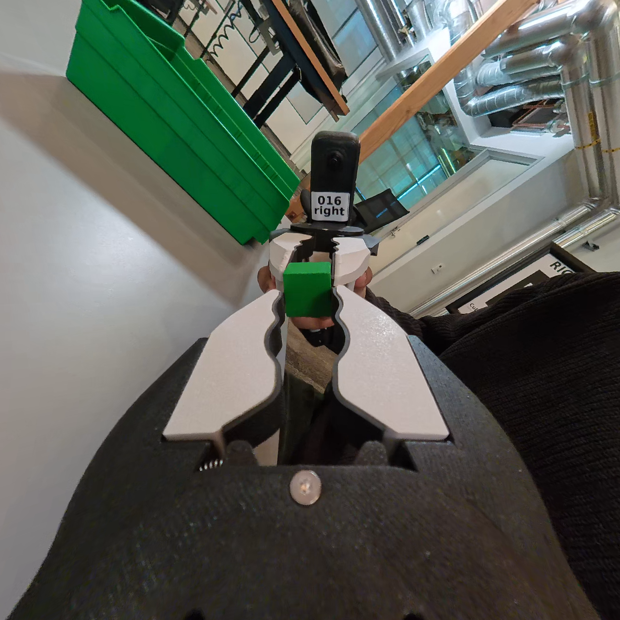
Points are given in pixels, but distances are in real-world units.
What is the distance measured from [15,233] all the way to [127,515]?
216mm

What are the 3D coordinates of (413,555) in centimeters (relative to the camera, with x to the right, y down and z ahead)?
(1.7, 3.9, 4.1)

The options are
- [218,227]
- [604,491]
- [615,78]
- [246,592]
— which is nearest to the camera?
[246,592]

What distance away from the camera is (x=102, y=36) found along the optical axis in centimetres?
26.9

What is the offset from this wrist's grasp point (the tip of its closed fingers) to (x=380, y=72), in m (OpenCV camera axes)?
(1.302, -4.350, 4.631)

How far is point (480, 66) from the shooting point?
3044mm

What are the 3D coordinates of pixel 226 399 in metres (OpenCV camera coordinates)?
(-0.023, 0.025, 0.071)

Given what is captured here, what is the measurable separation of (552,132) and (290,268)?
3901 millimetres

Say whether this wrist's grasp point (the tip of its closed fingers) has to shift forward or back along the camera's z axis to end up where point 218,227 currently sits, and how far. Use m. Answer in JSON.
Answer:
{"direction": "forward", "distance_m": 0.232}

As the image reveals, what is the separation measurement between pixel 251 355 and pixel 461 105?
4.595m

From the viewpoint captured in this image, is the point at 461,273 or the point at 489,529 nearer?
the point at 489,529

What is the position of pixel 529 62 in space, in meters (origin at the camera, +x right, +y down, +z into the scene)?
(1.778, -2.009, 2.111)

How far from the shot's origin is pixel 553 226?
2.537 meters

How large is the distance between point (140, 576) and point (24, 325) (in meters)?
0.174

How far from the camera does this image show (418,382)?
7.5cm

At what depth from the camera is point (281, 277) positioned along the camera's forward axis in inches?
6.20

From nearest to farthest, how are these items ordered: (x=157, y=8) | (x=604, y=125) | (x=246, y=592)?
(x=246, y=592) → (x=604, y=125) → (x=157, y=8)

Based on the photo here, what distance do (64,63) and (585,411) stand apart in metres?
0.659

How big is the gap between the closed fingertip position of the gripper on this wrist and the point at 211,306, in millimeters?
164

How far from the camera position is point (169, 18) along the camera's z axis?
2.698 m

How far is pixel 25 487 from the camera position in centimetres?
11.5

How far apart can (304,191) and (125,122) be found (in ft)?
6.184

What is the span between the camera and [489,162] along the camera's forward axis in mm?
3365

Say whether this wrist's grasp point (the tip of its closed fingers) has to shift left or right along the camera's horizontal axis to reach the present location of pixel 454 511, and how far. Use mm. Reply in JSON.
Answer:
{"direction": "right", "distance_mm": 27}

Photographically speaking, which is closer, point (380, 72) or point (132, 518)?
point (132, 518)

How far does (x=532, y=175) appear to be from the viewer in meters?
2.531
